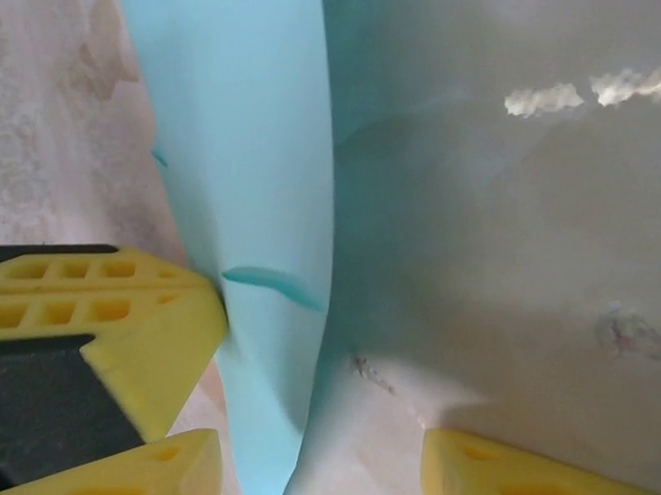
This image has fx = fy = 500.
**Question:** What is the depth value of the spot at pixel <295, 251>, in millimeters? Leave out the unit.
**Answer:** 105

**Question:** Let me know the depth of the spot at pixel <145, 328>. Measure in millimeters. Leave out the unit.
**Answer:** 109

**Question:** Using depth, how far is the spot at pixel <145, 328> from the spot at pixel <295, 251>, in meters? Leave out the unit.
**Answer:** 0.038

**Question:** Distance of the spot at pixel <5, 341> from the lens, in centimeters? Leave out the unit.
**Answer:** 9.9

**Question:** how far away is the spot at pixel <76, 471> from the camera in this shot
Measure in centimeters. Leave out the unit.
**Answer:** 7.1

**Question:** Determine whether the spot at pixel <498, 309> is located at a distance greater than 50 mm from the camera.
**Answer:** Yes.

